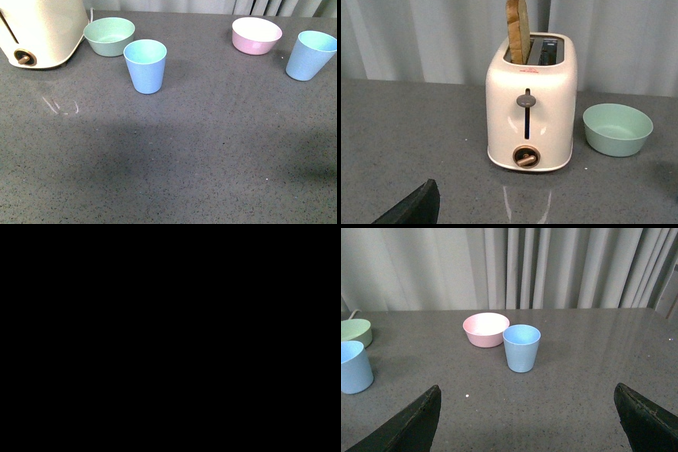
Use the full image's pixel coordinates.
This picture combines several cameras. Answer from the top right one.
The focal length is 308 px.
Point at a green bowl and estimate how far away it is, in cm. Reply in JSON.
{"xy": [617, 129], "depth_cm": 58.6}
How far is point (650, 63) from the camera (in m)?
0.694
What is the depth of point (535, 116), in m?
0.403
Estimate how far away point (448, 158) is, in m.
0.502
